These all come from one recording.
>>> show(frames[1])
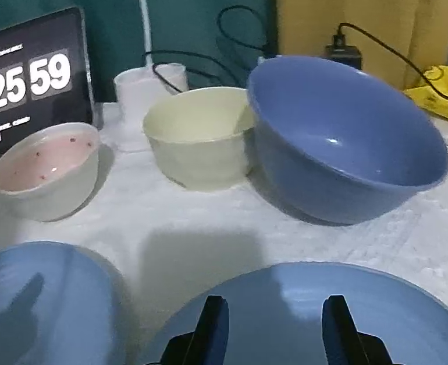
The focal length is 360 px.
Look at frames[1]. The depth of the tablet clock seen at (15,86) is 16.6 inches.
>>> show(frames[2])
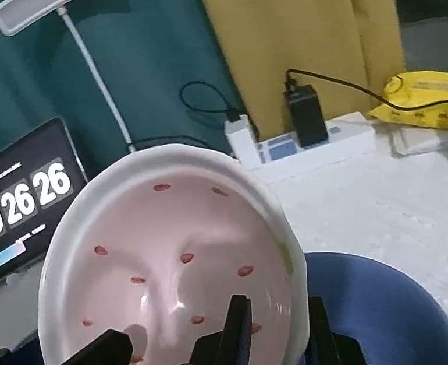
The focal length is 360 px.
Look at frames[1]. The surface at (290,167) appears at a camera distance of 9.0 inches.
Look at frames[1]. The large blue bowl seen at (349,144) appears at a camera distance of 12.7 inches.
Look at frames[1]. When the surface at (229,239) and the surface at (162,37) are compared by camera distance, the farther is the surface at (162,37).
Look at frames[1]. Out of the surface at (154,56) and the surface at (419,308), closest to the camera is the surface at (419,308).
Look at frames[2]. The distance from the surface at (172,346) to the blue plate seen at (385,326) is 4.7 inches.
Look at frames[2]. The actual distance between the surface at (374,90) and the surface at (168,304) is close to 15.9 inches.
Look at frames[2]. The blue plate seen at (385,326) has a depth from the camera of 7.1 inches.
